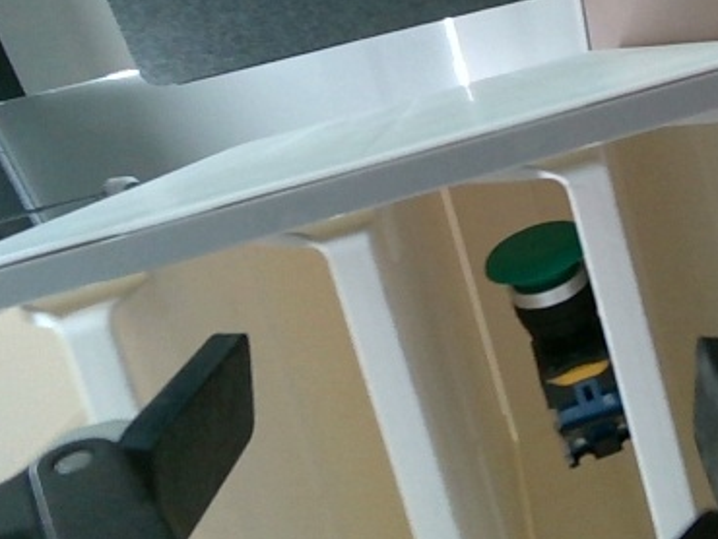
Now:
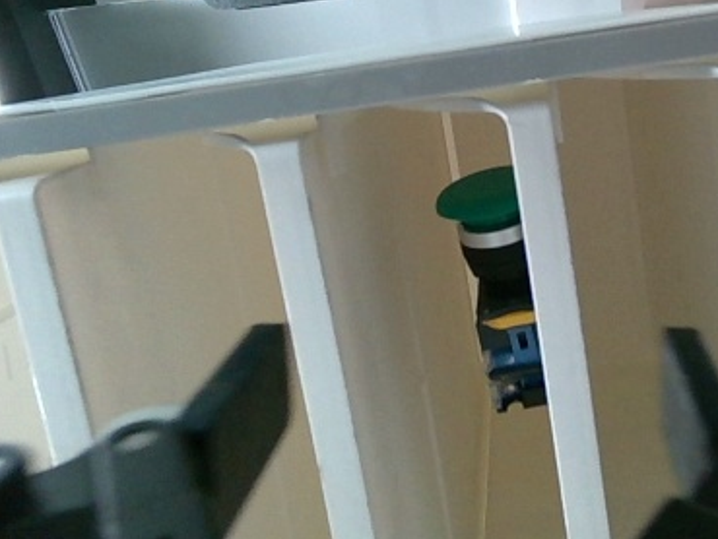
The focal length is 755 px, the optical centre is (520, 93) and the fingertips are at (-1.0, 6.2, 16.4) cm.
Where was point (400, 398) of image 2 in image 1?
[473, 470]
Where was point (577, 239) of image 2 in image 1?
[644, 287]
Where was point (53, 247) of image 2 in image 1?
[132, 372]
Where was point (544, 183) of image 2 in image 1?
[609, 237]
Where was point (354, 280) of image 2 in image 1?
[425, 360]
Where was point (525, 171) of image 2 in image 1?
[590, 229]
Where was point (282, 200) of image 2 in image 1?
[357, 292]
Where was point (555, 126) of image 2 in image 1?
[611, 183]
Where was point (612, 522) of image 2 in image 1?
out of view
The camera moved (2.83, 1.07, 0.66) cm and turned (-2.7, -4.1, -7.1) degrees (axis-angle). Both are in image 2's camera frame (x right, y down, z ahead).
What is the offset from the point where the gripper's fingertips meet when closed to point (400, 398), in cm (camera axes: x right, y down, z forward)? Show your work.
Same point in image 1: (473, 470)
Lens distortion: small
With the camera's turn undone = (473, 470) rotated by (2.7, 4.1, 7.1) degrees = (485, 420)
Shift in x = 485 - 400 = 85 px
Pixels from centre = 485 - 520 = -35 px
Depth = (focal length * move right - pixels from centre * move ahead) / shift = (755 * 2.83 - (-35) * 0.66) / 85 = (2136.65 - (-23.1)) / 85 = 2159.75 / 85 = 25.4 cm
Right of the camera = (x - centre x) * depth / focal length = (400 - 520) * 25.4 / 755 = -4.0 cm
Down from the camera = (y - centre y) * depth / focal length = (398 - 93) * 25.4 / 755 = 10.3 cm
Offset = (right, down, depth) - fingertips = (-4.0, 10.3, 25.4) - (-1.0, 6.2, 16.4) = (-3.0, 4.1, 9.0) cm
Between the fingers? no
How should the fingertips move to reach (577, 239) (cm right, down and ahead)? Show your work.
Same point in image 1: (644, 287)
Lens distortion: small
With the camera's turn undone = (644, 287) rotated by (2.7, 4.1, 7.1) degrees = (675, 269)
Shift in x = 675 - 577 = 98 px
Pixels from centre = 675 - 520 = 155 px
Depth = (focal length * move right - pixels from centre * move ahead) / shift = (755 * 2.83 - 155 * 0.66) / 98 = (2136.65 - 102.3) / 98 = 2034.35 / 98 = 20.8 cm
Right of the camera = (x - centre x) * depth / focal length = (577 - 520) * 20.8 / 755 = 1.6 cm
Down from the camera = (y - centre y) * depth / focal length = (239 - 93) * 20.8 / 755 = 4.0 cm
Offset = (right, down, depth) - fingertips = (1.6, 4.0, 20.8) - (-1.0, 6.2, 16.4) = (2.6, -2.2, 4.4) cm
Between the fingers? no
